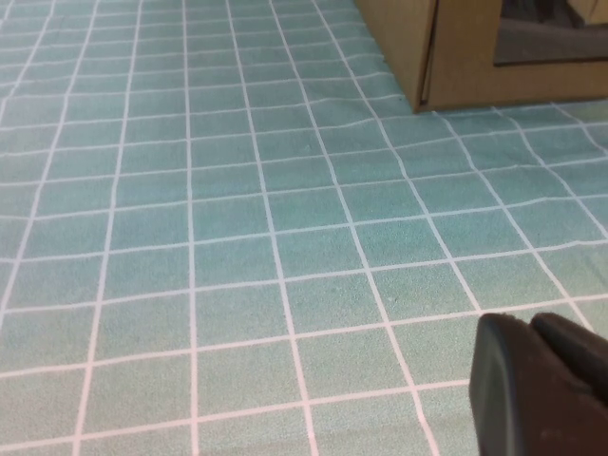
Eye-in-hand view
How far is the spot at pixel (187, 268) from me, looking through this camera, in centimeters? 33.4 centimeters
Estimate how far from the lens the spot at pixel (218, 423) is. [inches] 10.1 inches
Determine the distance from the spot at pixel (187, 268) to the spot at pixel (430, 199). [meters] 0.161 meters
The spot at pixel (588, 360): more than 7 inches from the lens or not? nope
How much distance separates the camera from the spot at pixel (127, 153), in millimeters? 432 millimeters
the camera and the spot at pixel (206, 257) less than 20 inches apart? yep
